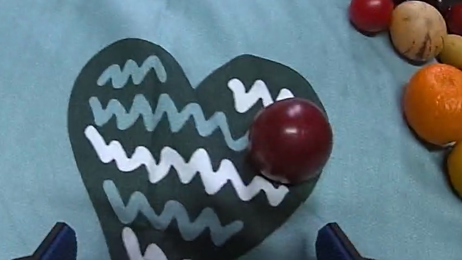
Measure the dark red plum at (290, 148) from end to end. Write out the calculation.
Physical size ≈ 4.0 cm
Edge pixels: (290, 96), (290, 184)
Size in the image = 184 - 96 = 88 px
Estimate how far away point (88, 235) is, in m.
0.149
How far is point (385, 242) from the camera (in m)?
0.141
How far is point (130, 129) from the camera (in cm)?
16.8
